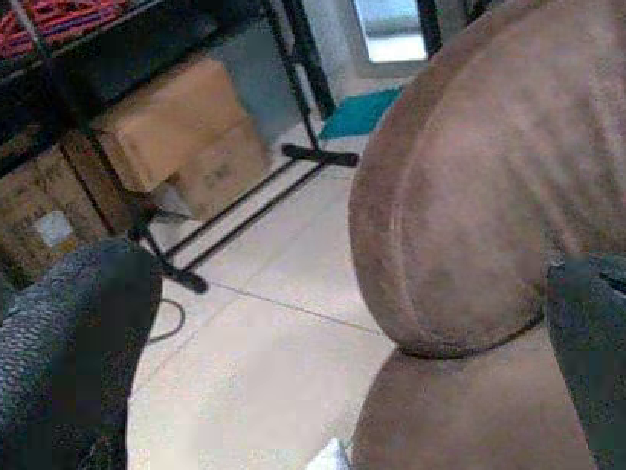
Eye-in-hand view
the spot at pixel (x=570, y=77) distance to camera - 65.2 centimetres
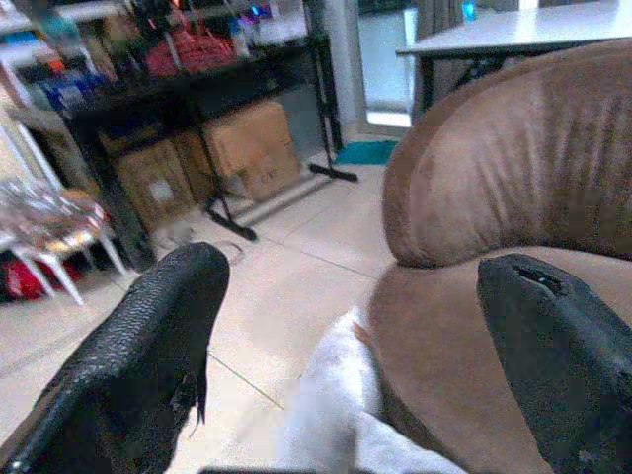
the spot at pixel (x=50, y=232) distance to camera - 146.1 centimetres
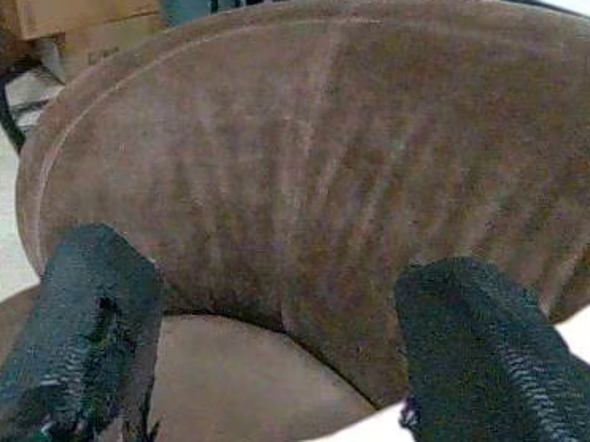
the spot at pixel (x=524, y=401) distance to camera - 7.2 centimetres
